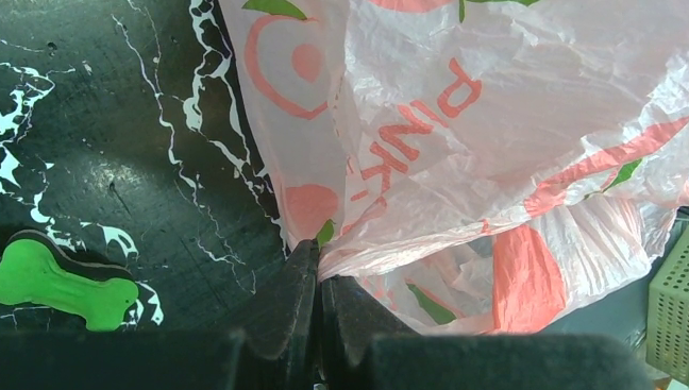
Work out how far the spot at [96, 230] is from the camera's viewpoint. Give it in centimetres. Approximately 26.2 centimetres
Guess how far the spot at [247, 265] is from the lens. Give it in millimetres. Approximately 332 millimetres
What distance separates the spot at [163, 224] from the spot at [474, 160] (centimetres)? Approximately 21.9 centimetres
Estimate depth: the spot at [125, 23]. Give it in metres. Approximately 0.248 metres
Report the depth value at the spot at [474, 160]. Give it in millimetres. Approximately 131 millimetres
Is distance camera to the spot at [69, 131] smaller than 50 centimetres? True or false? True
